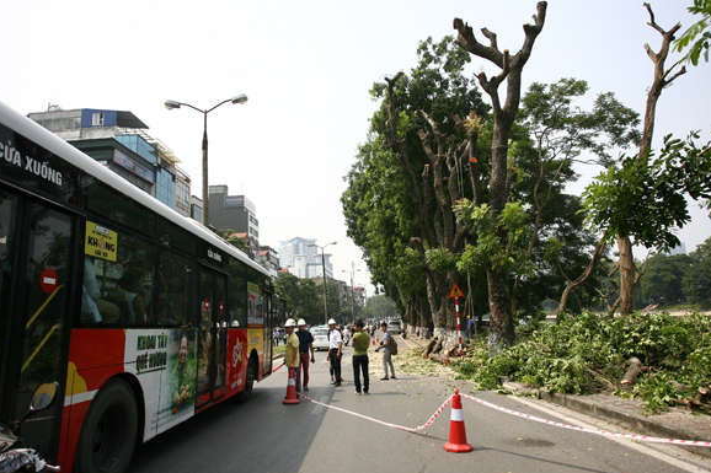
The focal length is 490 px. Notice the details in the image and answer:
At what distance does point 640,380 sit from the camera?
836cm

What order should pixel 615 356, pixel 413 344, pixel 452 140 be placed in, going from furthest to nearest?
1. pixel 413 344
2. pixel 452 140
3. pixel 615 356

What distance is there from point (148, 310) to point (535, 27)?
12200 millimetres

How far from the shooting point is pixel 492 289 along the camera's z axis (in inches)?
564

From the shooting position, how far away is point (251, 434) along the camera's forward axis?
7.14 metres

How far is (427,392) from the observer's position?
11082mm

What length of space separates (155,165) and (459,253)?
1729 inches

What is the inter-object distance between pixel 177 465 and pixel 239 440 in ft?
4.12

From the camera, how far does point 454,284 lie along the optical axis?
19541 millimetres

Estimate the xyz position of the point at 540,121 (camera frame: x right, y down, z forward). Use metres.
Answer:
(7.94, -4.96, 20.94)

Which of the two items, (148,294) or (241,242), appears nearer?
(148,294)

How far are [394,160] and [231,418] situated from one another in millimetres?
15541

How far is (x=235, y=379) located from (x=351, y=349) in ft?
78.9

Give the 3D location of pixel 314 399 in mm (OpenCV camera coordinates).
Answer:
(-876, 3487, 10475)

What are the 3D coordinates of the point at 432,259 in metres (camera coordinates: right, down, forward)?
(2.74, 0.83, 17.46)

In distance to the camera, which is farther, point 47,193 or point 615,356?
point 615,356

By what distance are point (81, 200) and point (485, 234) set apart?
11041mm

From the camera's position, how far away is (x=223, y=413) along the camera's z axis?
9.27 meters

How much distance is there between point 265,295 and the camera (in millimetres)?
12472

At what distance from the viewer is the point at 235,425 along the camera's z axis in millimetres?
7911

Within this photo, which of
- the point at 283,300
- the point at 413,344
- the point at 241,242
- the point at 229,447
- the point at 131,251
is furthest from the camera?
the point at 241,242

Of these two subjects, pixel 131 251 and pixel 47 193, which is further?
pixel 131 251

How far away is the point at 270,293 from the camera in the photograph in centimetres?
1312
